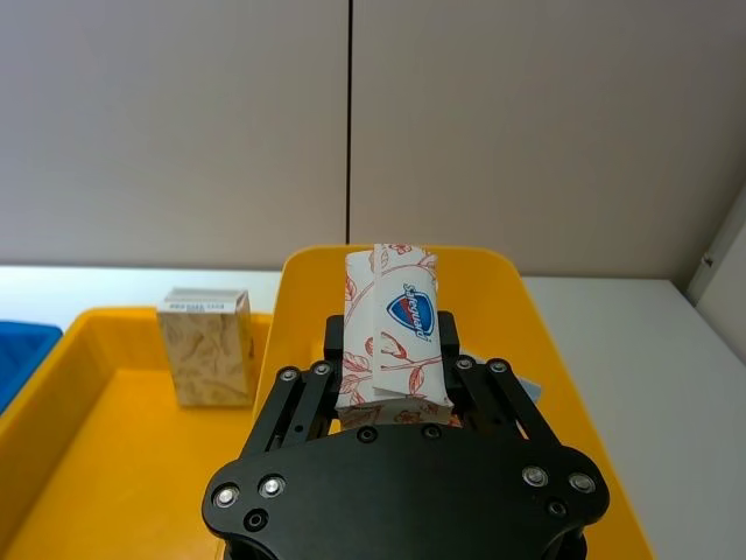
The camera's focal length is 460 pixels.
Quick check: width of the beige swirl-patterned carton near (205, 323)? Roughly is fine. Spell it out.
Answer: sixty-seven millimetres
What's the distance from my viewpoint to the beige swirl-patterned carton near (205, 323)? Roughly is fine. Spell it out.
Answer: three hundred fifty-four millimetres
